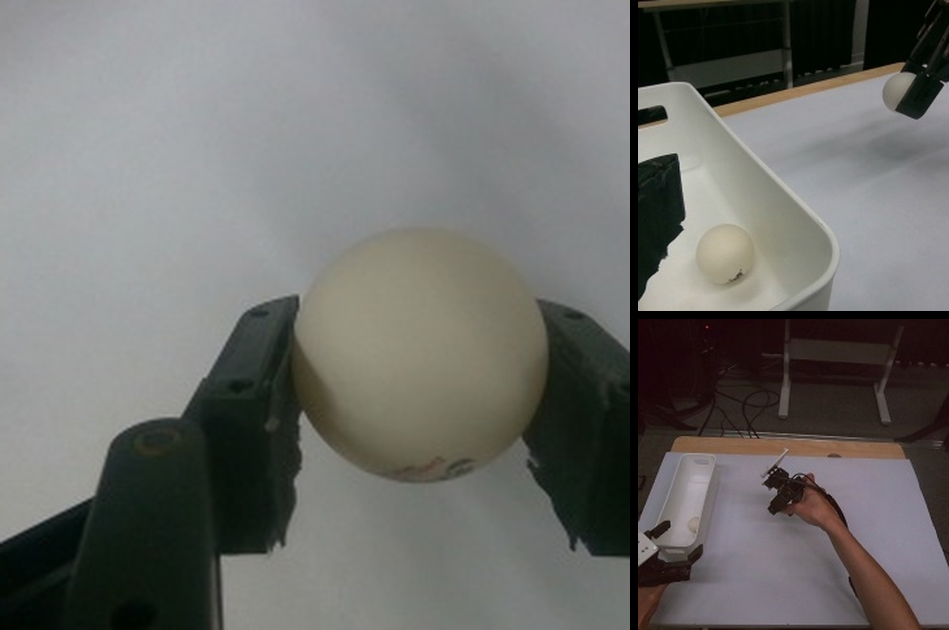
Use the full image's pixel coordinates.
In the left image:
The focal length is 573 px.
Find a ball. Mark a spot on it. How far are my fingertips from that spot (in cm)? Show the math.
Where the fingertips would meet: pixel (398, 347), depth ≈ 11.2 cm
Ball: pixel (421, 355), depth ≈ 8.0 cm
Ahead = object depth − fingertip depth = 8.0 − 11.2 = -3.2 cm
Right of the fingertips ≈ 0.1 cm
Down from the fingertips ≈ -0.1 cm
Total distance = √(ahead² + right² + down²) = √((-3.2)² + 0.1² + (-0.1)²) = 3.2 cm
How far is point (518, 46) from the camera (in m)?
0.18
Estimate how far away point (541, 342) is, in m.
0.09
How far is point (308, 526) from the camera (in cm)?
17.8
